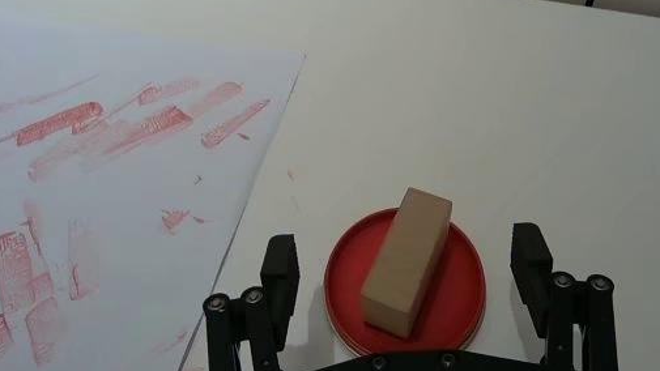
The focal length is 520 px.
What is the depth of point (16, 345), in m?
0.20
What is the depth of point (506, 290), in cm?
22.0
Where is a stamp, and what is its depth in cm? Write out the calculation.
Position in the image: (408, 264)
Opposite edges: (379, 328), (430, 195)
Apparent span = sqrt((430 - 379)^2 + (328 - 195)^2) = 142 px
Actual span: about 5.1 cm
Depth = focal length * actual span / apparent span = 520 * 5.1 / 142 = 18.7 cm
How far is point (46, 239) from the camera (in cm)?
22.5
